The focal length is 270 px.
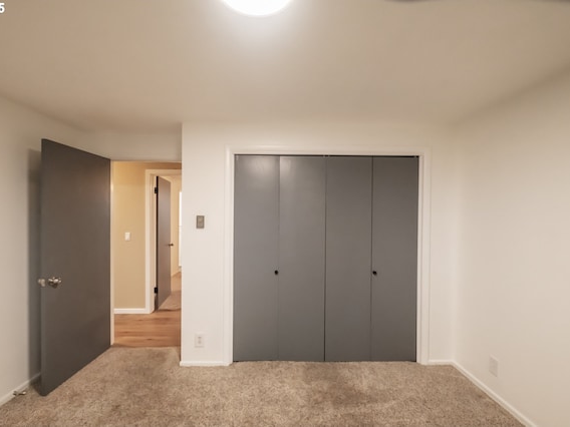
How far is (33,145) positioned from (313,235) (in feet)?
8.27

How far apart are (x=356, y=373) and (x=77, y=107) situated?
3.24 metres

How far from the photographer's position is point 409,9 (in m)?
1.11

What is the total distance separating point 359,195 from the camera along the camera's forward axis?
8.55 ft

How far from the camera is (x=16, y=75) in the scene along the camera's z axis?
5.37 feet

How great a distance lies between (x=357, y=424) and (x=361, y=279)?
113 cm

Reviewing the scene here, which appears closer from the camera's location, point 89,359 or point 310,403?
point 310,403

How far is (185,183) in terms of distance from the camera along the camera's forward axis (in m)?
2.49

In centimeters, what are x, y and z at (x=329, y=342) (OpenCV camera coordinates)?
(43, 123, 260)

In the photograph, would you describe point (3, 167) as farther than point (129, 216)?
No

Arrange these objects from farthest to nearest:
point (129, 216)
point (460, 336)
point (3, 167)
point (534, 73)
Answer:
1. point (129, 216)
2. point (460, 336)
3. point (3, 167)
4. point (534, 73)

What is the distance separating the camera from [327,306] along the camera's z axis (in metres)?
2.60

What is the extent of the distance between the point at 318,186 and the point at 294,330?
54.8 inches

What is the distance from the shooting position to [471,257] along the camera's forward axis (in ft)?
7.82

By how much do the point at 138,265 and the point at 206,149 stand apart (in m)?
2.29

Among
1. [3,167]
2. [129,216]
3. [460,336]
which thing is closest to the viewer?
[3,167]

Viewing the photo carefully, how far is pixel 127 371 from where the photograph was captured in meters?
2.40

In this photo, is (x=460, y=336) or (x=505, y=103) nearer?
(x=505, y=103)

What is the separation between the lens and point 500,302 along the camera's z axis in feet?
6.77

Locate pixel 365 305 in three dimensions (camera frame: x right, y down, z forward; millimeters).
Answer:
(770, 876, 2601)

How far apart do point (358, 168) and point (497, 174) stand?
1057mm

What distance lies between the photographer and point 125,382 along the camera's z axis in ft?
7.35

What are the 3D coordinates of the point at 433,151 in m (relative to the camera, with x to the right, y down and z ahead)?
(1.39, -0.58, 2.57)
